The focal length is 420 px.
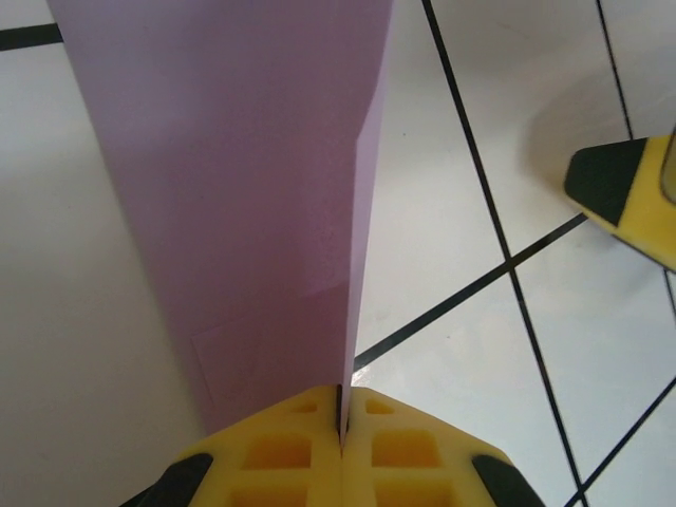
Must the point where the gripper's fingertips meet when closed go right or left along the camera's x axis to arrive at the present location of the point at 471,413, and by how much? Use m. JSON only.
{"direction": "right", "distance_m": 0.044}

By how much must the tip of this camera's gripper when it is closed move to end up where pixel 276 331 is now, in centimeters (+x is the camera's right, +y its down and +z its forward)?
(-1.7, -1.5, 1.5)

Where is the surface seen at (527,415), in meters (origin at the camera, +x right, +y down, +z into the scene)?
(0.071, 0.059, 0.153)

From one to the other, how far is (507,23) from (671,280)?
5.96 inches

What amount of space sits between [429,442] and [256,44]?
0.328ft

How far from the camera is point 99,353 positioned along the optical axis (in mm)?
90

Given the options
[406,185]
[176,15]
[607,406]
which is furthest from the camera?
[607,406]

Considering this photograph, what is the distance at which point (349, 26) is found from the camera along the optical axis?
4.72 inches

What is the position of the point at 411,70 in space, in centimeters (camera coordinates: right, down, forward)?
(2.4, -5.9, 13.1)

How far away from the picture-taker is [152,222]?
0.095 meters

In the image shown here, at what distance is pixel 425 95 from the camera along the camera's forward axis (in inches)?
5.26

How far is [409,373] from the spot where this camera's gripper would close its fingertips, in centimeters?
4.1

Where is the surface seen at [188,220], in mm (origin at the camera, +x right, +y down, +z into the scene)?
(-35, -8, 99)

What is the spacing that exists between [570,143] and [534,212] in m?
0.038

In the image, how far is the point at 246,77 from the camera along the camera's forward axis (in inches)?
4.16

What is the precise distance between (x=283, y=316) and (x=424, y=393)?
5.4cm

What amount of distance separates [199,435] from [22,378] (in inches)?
1.53

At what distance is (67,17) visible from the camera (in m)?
0.088

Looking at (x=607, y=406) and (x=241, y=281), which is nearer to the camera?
(x=241, y=281)

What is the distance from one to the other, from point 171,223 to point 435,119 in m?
0.089

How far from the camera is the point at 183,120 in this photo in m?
0.098

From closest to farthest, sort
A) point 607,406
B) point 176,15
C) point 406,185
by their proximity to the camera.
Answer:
1. point 176,15
2. point 406,185
3. point 607,406

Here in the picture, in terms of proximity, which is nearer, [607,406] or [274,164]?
[274,164]

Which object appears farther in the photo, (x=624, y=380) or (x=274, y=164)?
(x=624, y=380)

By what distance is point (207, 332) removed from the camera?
10.0 cm

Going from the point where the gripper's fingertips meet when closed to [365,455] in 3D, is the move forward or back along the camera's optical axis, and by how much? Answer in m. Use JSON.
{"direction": "back", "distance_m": 0.030}

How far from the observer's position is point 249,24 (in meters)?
0.106
